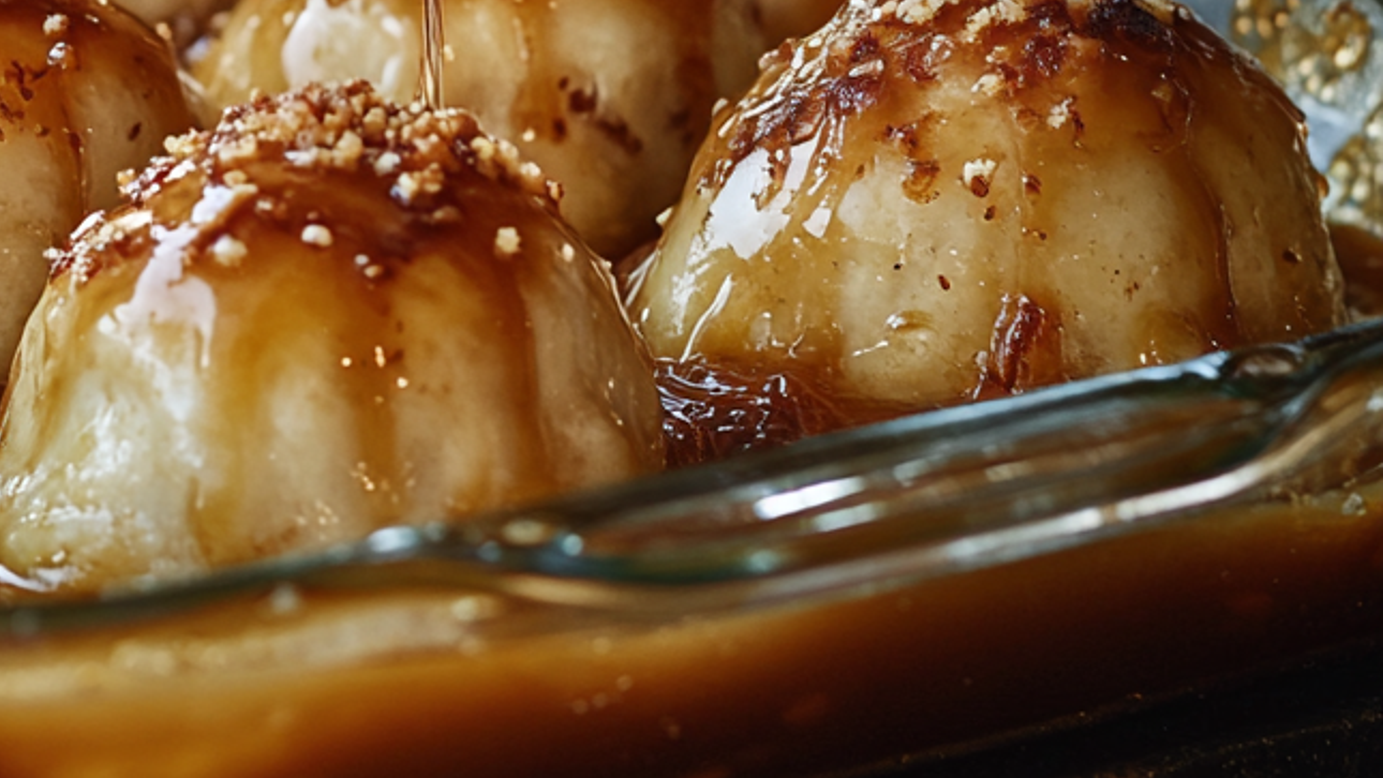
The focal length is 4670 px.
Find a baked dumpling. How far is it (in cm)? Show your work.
Pixel: (993, 191)
Opposite edges: (663, 238), (1302, 159)
Size in pixels = √((1302 − 663)² + (238 − 159)²) = 644 px
Real size ≈ 7.6 cm
Distance = focal length × real size / size in pixels = 4670 × 7.6 / 644 = 55.1 cm
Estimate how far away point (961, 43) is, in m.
0.56
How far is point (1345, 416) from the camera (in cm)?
47.2
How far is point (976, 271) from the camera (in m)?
0.55
